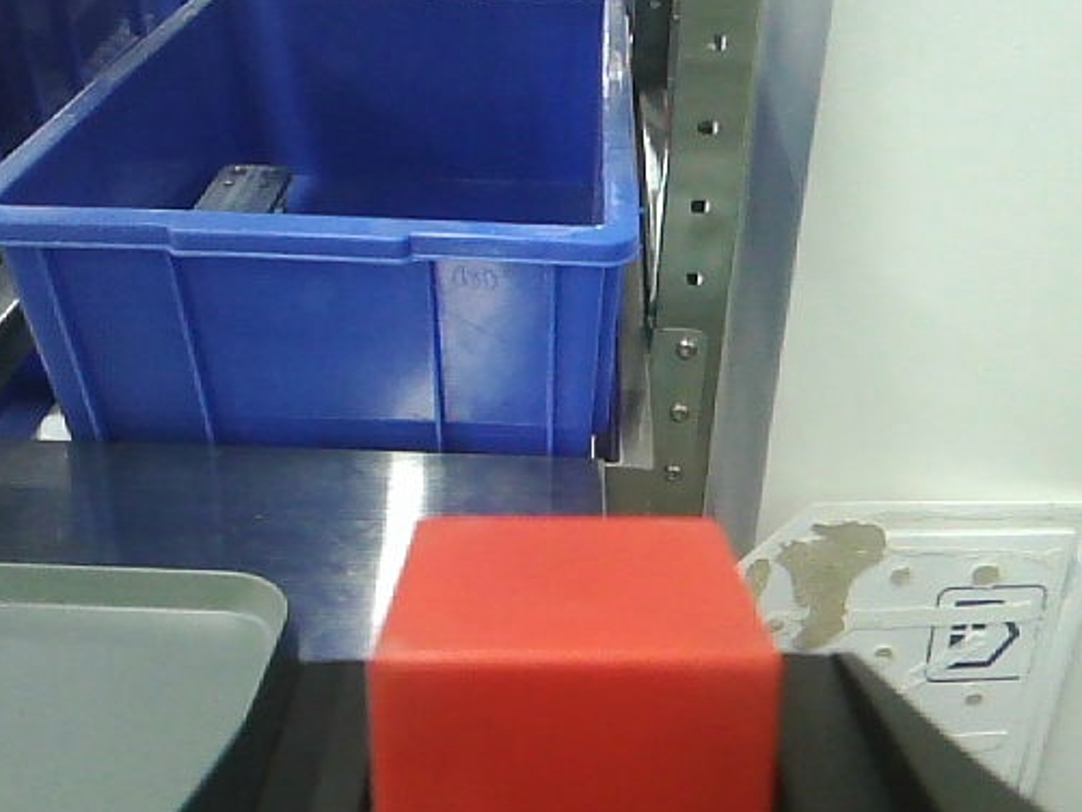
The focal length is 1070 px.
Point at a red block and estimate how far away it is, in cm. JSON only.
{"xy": [575, 679], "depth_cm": 8.8}
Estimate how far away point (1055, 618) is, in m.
0.911
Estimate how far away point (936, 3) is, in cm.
68.2
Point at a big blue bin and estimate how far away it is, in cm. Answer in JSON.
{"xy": [426, 303], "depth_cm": 56.3}
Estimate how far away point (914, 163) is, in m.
0.731
